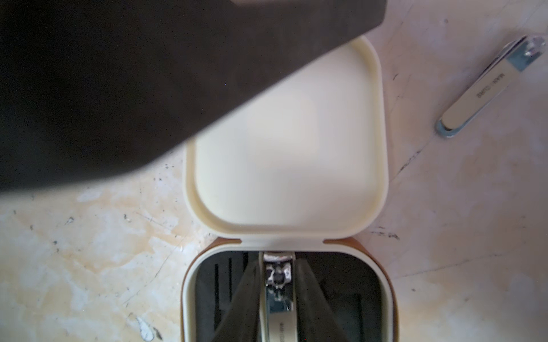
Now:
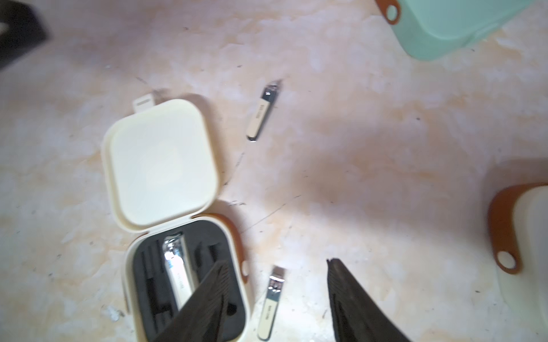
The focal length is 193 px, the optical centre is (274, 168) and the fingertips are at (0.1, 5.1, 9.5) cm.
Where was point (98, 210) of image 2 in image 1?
[144, 169]
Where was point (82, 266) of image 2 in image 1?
[106, 245]
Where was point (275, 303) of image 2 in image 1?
out of view
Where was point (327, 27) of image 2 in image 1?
out of view
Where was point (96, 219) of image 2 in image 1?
[138, 181]
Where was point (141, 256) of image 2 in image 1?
[214, 272]
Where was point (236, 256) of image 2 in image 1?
[392, 322]
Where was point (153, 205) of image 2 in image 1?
[253, 200]
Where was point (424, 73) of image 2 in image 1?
out of view
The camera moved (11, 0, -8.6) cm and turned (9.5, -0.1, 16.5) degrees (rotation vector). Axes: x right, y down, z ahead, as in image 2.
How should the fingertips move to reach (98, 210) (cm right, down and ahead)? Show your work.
Match in image 1: (144, 169)
Lens distortion: small
Corrected for the turn = (144, 169) rotated by (-9.5, 0.1, -16.5) degrees = (151, 239)
Disparity in x = 151 - 98 = 53 px
Pixels from centre = 151 - 274 = -123 px
Depth = (focal length * move right - pixels from centre * move ahead) / disparity = (193 * 11 - (-123) * (-8.6)) / 53 = (2123 - 1057.8) / 53 = 1065.2 / 53 = 20.1 cm
Right of the camera: about -18.4 cm
Down from the camera: about 4.0 cm
Offset = (right, down, depth) - fingertips = (-18.4, 4.0, 20.1) - (0.1, 5.1, 9.5) = (-18.5, -1.1, 10.6) cm
Between the fingers? no
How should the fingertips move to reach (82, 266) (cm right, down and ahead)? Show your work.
Match in image 1: (106, 245)
Lens distortion: small
Corrected for the turn = (106, 245) rotated by (-9.5, 0.1, -16.5) degrees = (125, 336)
Disparity in y = 336 - 266 = 70 px
Pixels from centre = 336 - 168 = 168 px
Depth = (focal length * move down - pixels from centre * move ahead) / disparity = (193 * 0 - 168 * (-8.6)) / 70 = (0 - (-1444.8)) / 70 = 1444.8 / 70 = 20.6 cm
Right of the camera: about -20.6 cm
Down from the camera: about 9.8 cm
Offset = (right, down, depth) - fingertips = (-20.6, 9.8, 20.6) - (0.1, 5.1, 9.5) = (-20.7, 4.7, 11.1) cm
Between the fingers? no
